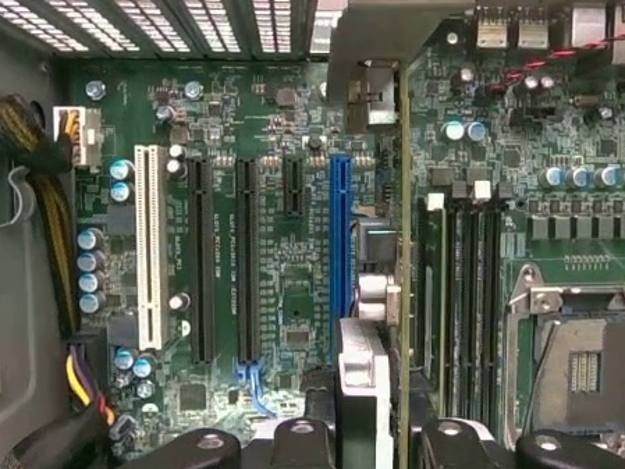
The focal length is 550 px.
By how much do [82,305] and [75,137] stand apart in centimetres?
7.1

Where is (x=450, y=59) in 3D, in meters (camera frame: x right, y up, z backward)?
(0.061, 0.078, -0.239)

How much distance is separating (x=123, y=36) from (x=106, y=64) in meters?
0.039

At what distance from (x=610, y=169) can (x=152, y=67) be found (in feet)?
0.680

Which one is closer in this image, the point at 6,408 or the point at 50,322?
the point at 6,408

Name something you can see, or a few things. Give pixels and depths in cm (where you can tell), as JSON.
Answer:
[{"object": "empty processor socket", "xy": [585, 366], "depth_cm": 25.4}, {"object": "motherboard", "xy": [556, 144], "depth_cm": 24.5}, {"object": "gpu", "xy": [379, 298]}]

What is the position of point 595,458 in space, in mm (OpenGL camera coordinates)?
(50, -40, -96)

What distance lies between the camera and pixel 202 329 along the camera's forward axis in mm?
245

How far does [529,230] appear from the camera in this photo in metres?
0.245

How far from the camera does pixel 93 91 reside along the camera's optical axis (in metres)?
0.236

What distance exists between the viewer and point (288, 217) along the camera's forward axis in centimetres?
24.3

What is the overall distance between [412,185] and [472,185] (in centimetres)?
2.6

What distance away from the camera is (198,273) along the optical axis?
243mm

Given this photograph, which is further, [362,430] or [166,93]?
[166,93]

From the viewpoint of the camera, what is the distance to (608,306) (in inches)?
9.91

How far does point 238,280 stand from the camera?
0.805ft

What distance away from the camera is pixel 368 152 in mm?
242

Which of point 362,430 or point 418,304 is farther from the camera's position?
point 418,304
